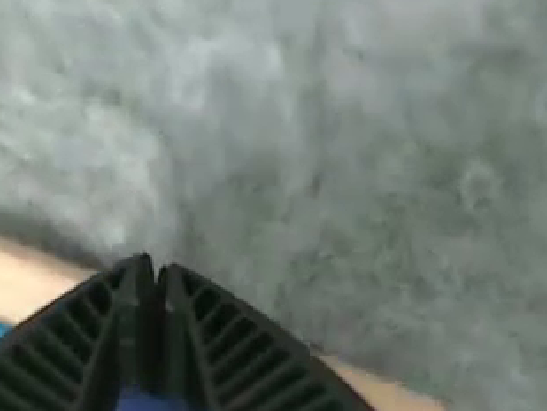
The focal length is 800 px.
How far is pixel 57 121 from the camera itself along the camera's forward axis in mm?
129

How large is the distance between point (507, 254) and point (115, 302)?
0.223 ft

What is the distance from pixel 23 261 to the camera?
12.4cm

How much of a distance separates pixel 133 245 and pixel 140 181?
1.1 cm

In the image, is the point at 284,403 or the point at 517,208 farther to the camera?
the point at 517,208

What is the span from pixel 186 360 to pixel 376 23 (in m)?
0.06

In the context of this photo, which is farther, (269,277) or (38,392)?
(269,277)

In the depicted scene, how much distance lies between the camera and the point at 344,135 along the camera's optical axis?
5.27 inches

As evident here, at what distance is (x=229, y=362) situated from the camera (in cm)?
10.4

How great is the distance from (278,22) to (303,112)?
0.01 metres

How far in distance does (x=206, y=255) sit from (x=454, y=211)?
0.04 meters

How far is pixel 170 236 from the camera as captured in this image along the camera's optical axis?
0.13 metres

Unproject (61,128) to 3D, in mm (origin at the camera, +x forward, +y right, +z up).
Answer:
(129, -35, 13)

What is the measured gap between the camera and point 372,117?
0.13 m

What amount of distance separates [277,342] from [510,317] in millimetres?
53

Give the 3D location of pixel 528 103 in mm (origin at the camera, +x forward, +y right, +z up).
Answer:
(136, 42, 17)

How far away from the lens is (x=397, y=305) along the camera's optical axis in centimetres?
13.9

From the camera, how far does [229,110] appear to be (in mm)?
131

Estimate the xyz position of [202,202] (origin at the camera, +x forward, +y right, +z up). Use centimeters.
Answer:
(13.3, -1.2, 0.0)

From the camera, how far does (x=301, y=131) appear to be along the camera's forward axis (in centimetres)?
13.3
